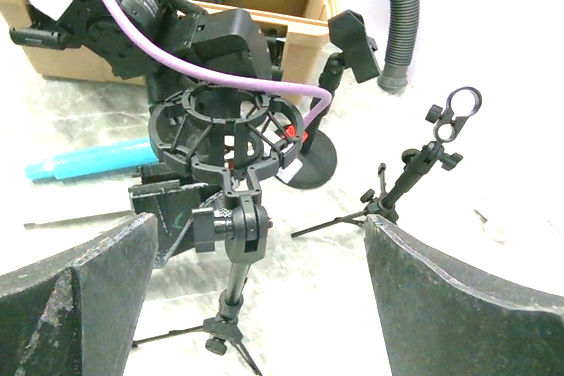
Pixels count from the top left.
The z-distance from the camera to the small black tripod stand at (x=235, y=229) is 17.9 cm.
